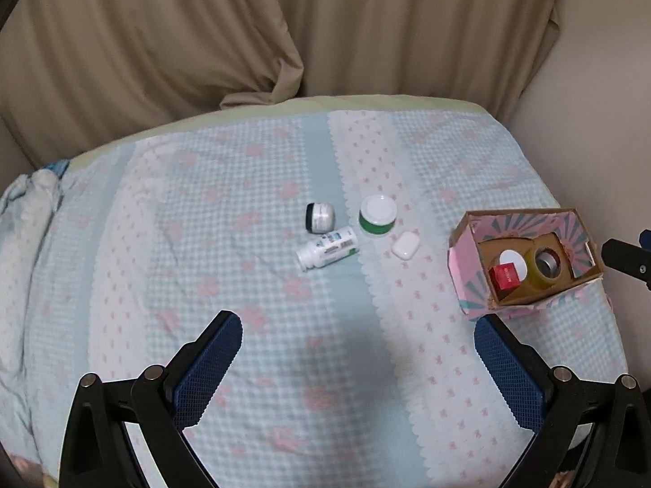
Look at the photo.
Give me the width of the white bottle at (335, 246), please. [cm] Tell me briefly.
I'd say 4.8 cm.
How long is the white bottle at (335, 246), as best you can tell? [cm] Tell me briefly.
It comes to about 10.5 cm.
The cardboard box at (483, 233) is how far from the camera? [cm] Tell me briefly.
Depth: 50.4 cm.
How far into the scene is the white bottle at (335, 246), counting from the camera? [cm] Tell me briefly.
Approximately 45.9 cm.
